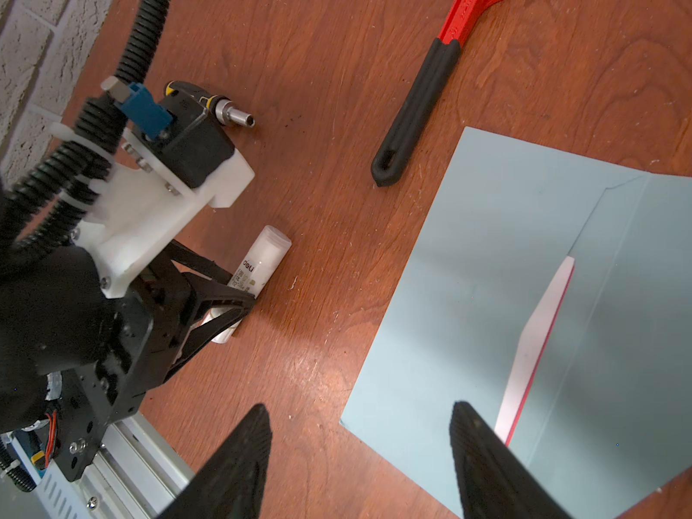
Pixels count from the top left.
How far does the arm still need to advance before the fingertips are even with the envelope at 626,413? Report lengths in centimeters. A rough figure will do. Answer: 4 cm
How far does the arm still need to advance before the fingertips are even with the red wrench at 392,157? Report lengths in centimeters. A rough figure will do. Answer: 17 cm
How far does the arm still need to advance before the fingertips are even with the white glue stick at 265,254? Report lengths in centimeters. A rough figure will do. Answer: 15 cm
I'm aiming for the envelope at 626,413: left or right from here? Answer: right
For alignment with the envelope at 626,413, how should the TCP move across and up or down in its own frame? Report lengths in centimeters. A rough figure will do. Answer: 15 cm right and 6 cm down
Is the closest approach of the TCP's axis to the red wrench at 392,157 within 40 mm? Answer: no
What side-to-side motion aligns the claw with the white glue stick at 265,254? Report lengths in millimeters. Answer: 72 mm left
